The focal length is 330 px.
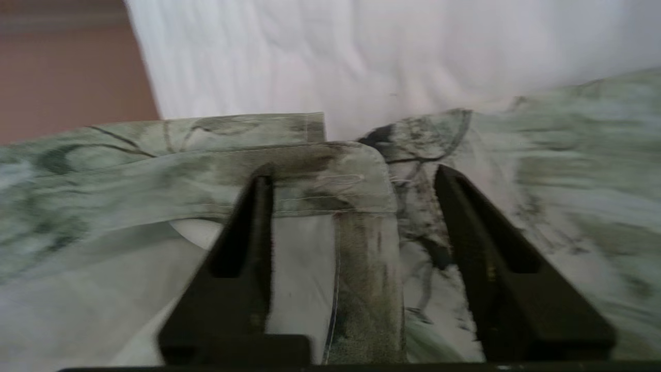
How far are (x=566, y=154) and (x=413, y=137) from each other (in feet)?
0.210

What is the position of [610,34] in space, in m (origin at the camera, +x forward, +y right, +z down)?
(0.088, 0.075, -0.041)

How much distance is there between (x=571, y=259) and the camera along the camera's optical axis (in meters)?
0.115

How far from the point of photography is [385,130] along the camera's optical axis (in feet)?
0.560

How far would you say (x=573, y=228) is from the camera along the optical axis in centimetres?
11.2

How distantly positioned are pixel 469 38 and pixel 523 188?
5.9 cm

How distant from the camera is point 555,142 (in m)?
0.109

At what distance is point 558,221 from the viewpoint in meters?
0.115

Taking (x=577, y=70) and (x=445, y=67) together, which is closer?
(x=577, y=70)

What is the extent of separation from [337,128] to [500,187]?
10.2 centimetres

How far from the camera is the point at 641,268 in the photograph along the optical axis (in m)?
0.102

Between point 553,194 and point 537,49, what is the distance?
4.8cm

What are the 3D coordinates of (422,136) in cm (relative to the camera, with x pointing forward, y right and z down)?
(15.3, 4.2, -2.4)

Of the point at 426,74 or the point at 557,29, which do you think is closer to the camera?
the point at 557,29

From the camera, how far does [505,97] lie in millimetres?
119

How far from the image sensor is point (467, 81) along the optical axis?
0.128 metres
